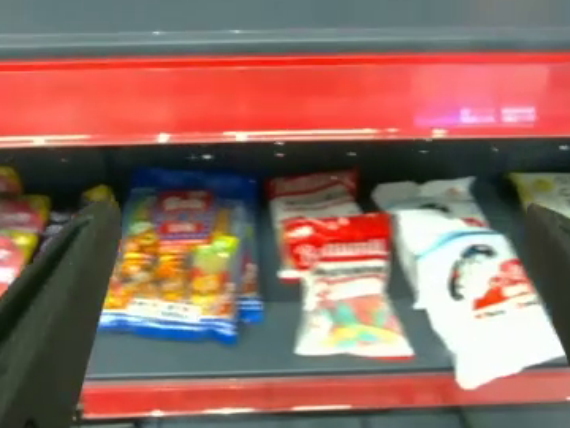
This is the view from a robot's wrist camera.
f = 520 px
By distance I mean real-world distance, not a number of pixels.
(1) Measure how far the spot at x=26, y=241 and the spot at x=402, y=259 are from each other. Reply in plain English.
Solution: The direct distance between the spot at x=26, y=241 and the spot at x=402, y=259 works out to 46.5 centimeters.
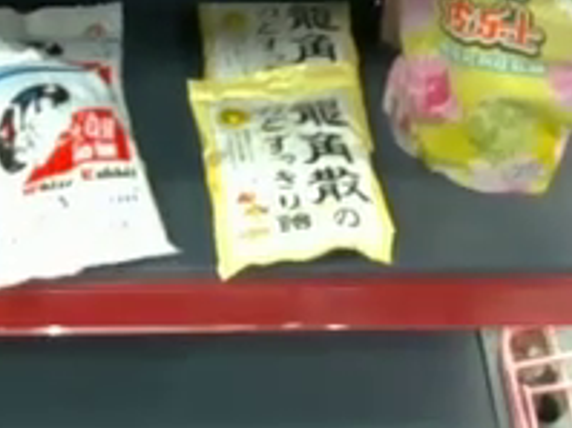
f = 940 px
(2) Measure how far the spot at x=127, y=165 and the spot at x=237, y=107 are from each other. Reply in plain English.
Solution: The direct distance between the spot at x=127, y=165 and the spot at x=237, y=107 works out to 11.2 centimeters.
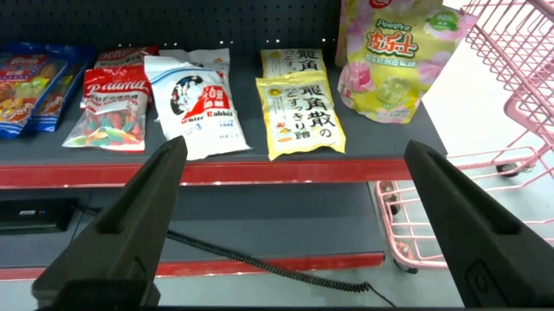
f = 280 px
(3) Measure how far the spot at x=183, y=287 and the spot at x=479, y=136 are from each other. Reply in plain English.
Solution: The direct distance between the spot at x=183, y=287 and the spot at x=479, y=136 works out to 120.6 centimeters.
